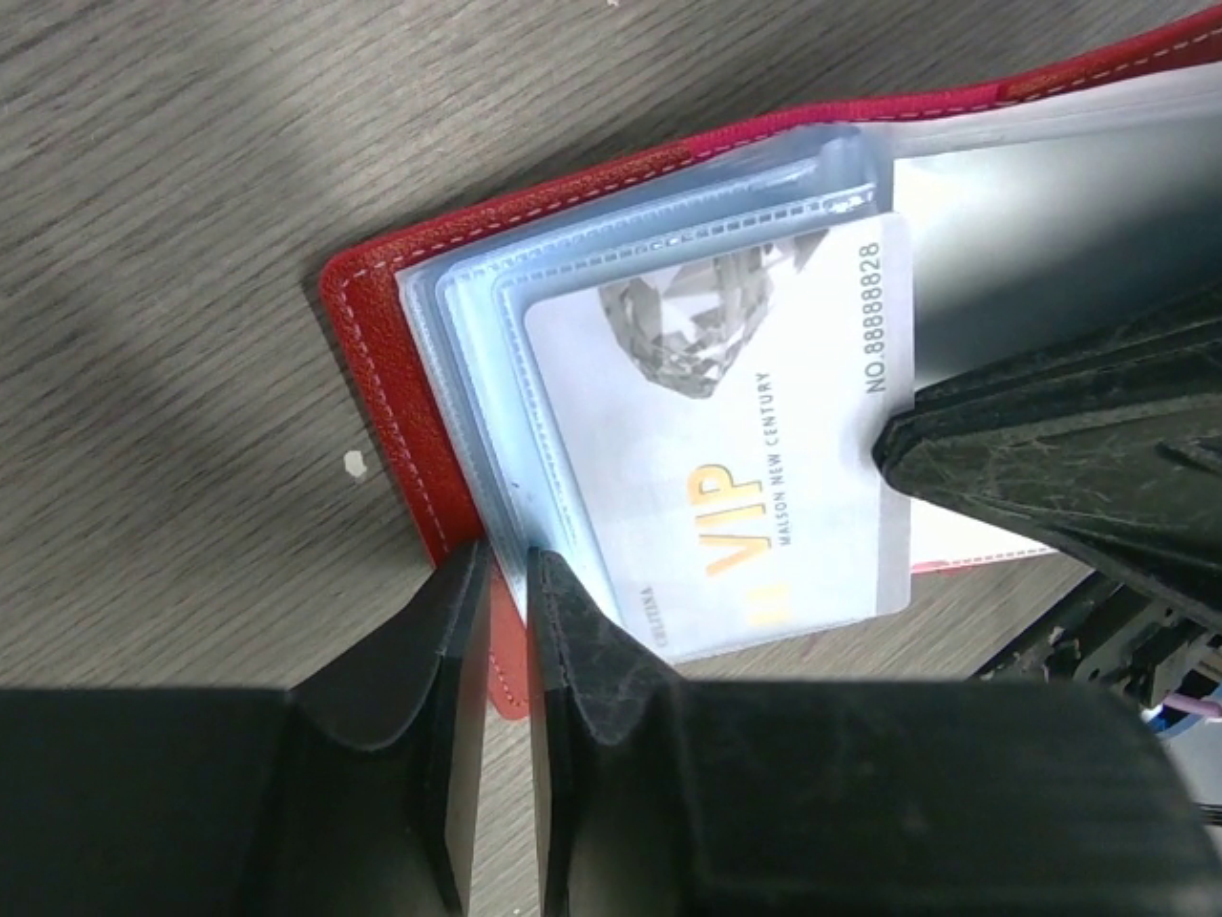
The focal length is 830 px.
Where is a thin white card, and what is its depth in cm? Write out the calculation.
Position in the image: (722, 362)
Endpoints: (577, 488), (900, 409)
Size in the image = √((900 - 577)² + (488 - 409)²) = 333 px
Physical size ≈ 5.2 cm
Depth = focal length × physical size / size in the image = 830 × 5.2 / 333 = 13.0 cm
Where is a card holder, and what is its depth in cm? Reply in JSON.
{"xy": [1182, 42], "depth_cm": 11.0}
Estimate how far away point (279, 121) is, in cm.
11.0
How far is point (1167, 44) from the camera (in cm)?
11.0
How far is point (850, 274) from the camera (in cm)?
11.4
